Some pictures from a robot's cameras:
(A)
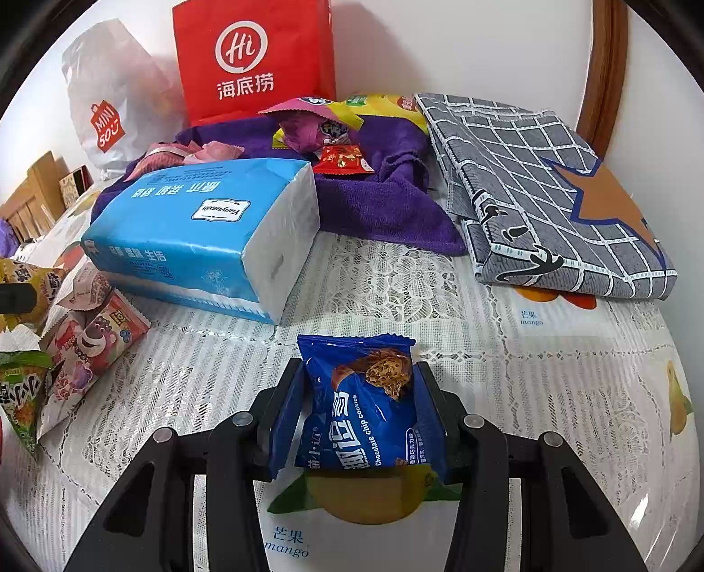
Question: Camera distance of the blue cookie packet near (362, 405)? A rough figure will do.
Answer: Maybe 10 centimetres.

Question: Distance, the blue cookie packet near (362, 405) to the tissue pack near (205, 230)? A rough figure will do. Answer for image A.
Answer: Estimated: 10 centimetres.

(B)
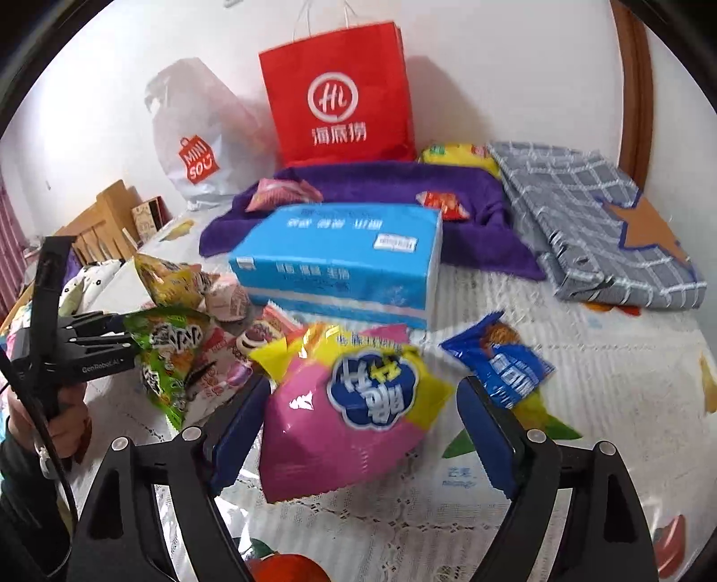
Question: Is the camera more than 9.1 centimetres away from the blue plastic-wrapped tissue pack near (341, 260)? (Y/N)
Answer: Y

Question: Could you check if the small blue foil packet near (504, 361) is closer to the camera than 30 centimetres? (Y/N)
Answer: Y

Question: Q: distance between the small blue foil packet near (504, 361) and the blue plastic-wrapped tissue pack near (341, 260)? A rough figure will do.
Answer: 12 centimetres

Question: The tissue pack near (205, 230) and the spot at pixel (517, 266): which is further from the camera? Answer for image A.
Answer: The more distant is the spot at pixel (517, 266).

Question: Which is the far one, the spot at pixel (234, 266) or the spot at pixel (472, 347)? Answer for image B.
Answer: The spot at pixel (234, 266), it's more distant.

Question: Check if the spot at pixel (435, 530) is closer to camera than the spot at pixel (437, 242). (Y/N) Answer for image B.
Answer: Y

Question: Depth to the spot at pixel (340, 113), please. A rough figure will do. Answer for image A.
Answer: Maybe 23 centimetres.

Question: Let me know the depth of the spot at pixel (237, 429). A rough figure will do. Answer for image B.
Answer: Estimated at 7 centimetres.

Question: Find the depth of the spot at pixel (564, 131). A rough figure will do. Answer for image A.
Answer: Estimated at 25 centimetres.

